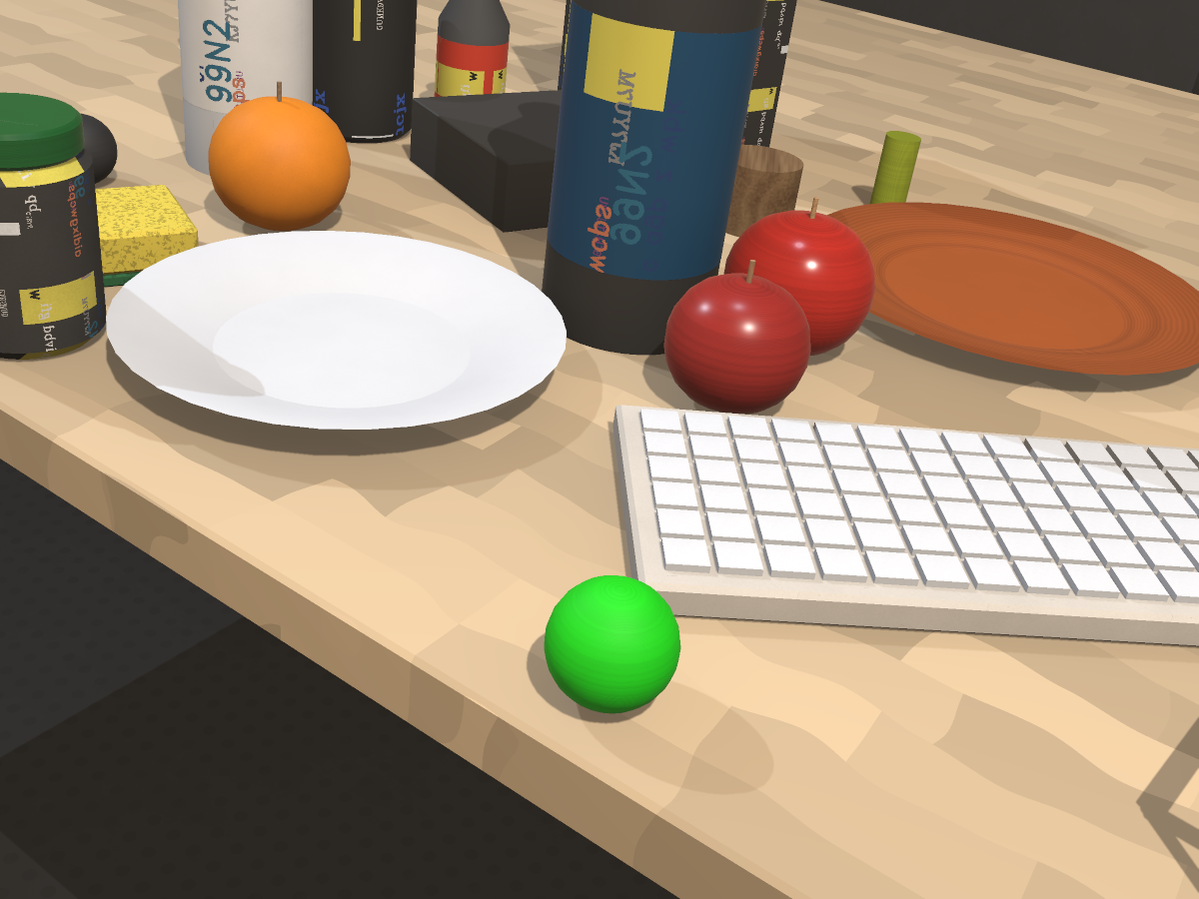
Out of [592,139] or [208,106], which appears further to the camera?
[208,106]

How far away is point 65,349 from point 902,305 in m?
0.425

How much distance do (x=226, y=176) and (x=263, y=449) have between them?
219 mm

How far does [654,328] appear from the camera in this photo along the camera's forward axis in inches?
24.40

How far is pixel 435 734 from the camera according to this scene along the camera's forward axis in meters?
0.424

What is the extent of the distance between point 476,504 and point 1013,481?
0.221 meters

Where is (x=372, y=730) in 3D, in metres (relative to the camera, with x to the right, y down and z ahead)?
(-0.288, 0.357, 1.621)

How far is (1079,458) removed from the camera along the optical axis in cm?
55.0

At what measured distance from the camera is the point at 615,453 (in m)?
0.542

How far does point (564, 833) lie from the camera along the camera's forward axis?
1513mm

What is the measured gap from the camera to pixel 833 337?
2.023 ft

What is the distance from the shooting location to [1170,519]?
1.690 feet

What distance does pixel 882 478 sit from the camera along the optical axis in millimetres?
516

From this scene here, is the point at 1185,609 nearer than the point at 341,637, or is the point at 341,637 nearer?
the point at 341,637

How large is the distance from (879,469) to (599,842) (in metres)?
0.207

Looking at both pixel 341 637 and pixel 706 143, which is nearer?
pixel 341 637

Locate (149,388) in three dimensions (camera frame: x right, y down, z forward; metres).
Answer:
(-0.192, -0.026, 0.544)
